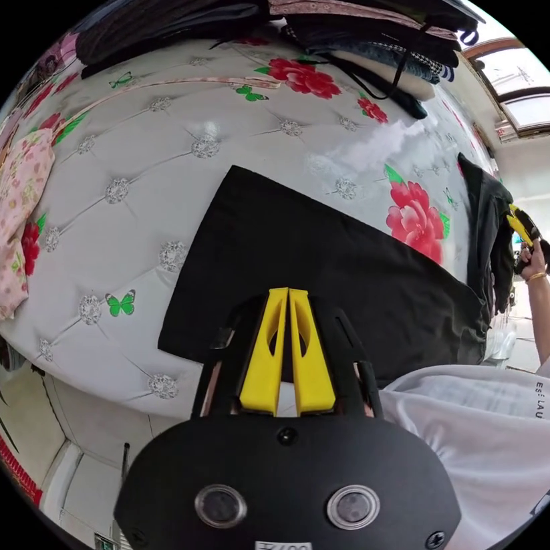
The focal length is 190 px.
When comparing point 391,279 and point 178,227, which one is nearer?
point 178,227

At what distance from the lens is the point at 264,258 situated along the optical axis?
0.255 m

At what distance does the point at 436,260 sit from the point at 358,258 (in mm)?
274

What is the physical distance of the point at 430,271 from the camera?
340mm

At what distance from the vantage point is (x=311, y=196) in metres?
0.279

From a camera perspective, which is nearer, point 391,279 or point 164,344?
point 164,344

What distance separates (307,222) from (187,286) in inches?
7.44

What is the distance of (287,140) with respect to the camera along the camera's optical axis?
27.3 centimetres

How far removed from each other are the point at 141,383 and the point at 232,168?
12.98 inches

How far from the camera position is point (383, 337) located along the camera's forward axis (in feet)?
0.992

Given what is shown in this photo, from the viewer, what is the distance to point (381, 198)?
0.320 meters

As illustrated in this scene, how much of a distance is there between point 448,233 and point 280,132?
20.54 inches

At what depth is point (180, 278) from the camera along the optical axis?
22.7cm

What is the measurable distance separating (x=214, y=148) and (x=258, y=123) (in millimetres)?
90

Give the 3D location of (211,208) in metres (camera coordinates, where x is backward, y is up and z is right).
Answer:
(-0.240, 0.090, -0.086)

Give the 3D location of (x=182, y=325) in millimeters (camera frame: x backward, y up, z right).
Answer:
(-223, -63, -120)

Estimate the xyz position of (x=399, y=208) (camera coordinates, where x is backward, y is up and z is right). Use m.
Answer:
(-0.334, 0.147, 0.261)

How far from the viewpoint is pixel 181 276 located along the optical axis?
0.227 meters

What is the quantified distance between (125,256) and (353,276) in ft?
1.105

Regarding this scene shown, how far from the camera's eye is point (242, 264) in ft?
0.811
